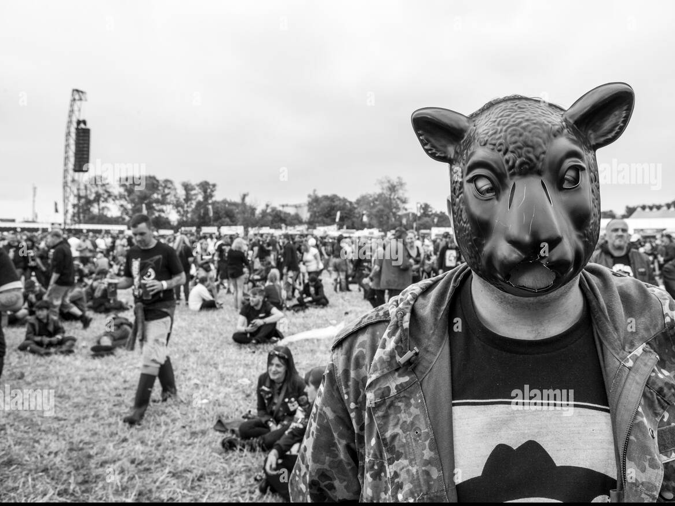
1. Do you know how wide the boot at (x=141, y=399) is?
Roughly 0.11 m.
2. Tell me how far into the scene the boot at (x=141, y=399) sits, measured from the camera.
Looks like 4.97 m.
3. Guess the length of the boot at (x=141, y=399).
0.43 m or so.
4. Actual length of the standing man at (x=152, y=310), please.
About 1.67 m, I think.
